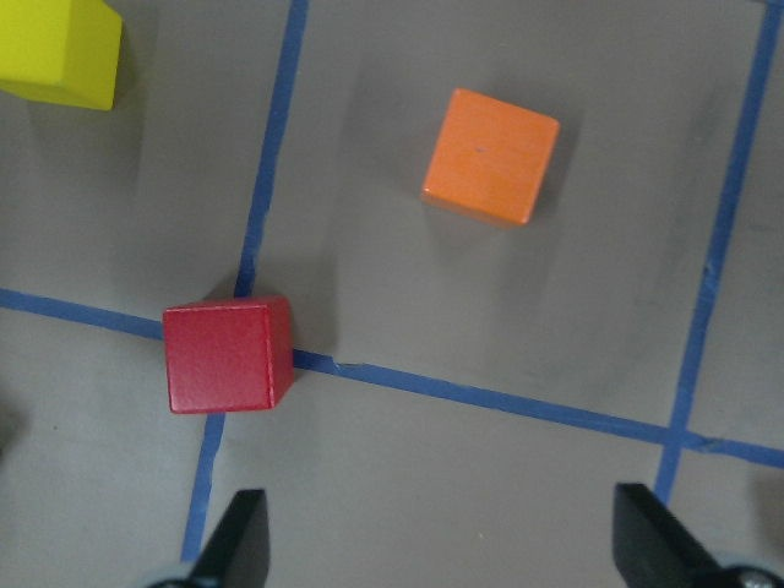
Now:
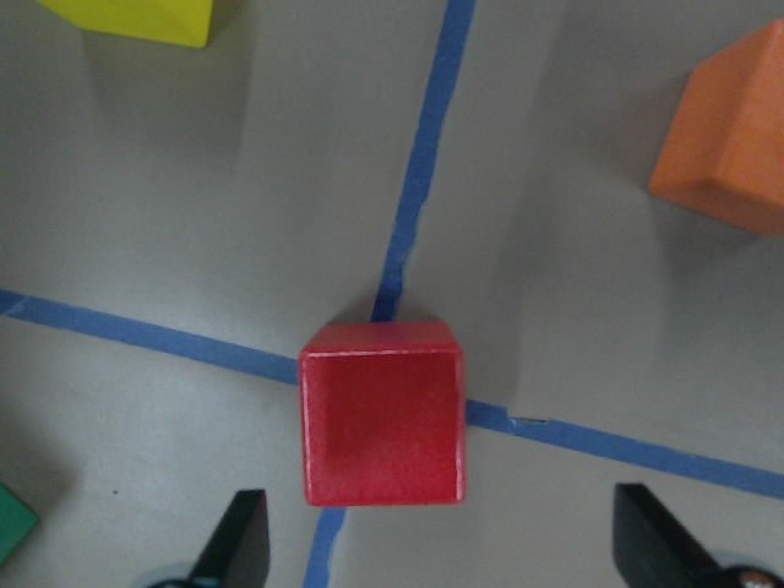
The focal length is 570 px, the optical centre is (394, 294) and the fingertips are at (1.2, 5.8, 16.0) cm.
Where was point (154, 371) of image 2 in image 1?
[82, 338]
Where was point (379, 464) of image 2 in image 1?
[217, 384]
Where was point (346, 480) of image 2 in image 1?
[195, 395]
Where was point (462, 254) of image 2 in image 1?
[295, 247]
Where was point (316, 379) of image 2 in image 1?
[174, 328]
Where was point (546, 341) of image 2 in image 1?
[358, 307]
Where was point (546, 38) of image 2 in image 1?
[345, 98]
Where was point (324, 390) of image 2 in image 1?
[179, 335]
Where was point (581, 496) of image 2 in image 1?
[388, 419]
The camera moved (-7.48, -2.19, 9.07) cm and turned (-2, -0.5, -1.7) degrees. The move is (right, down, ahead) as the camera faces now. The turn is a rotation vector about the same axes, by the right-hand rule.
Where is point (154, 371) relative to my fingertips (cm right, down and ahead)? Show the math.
Same point in image 1: (82, 338)
Lens distortion: small
With the camera's turn undone = (82, 338) rotated by (2, 0.5, 1.7) degrees = (88, 309)
Shift in x = 88 - 154 = -66 px
Pixels from centre = 88 - 394 = -306 px
Depth = (focal length · move right - pixels from centre · move ahead) / shift = (570 · (-7.48) - (-306) · 9.07) / (-66) = (-4263.6 - (-2775.42)) / (-66) = -1488.18 / (-66) = 22.5 cm
Right of the camera = (x - centre x) · depth / focal length = (154 - 394) · 22.5 / 570 = -9.5 cm
Down from the camera = (y - centre y) · depth / focal length = (371 - 294) · 22.5 / 570 = 3.0 cm
Offset = (right, down, depth) - fingertips = (-9.5, 3.0, 22.5) - (1.2, 5.8, 16.0) = (-10.7, -2.8, 6.5) cm
Between the fingers? no
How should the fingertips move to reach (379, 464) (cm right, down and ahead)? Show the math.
Same point in image 1: (217, 384)
Lens distortion: small
With the camera's turn undone = (217, 384) rotated by (2, 0.5, 1.7) degrees = (221, 358)
Shift in x = 221 - 379 = -158 px
Pixels from centre = 221 - 394 = -173 px
Depth = (focal length · move right - pixels from centre · move ahead) / shift = (570 · (-7.48) - (-173) · 9.07) / (-158) = (-4263.6 - (-1569.11)) / (-158) = -2694.49 / (-158) = 17.1 cm
Right of the camera = (x - centre x) · depth / focal length = (379 - 394) · 17.1 / 570 = -0.5 cm
Down from the camera = (y - centre y) · depth / focal length = (464 - 294) · 17.1 / 570 = 5.1 cm
Offset = (right, down, depth) - fingertips = (-0.5, 5.1, 17.1) - (1.2, 5.8, 16.0) = (-1.7, -0.7, 1.1) cm
Between the fingers? maybe
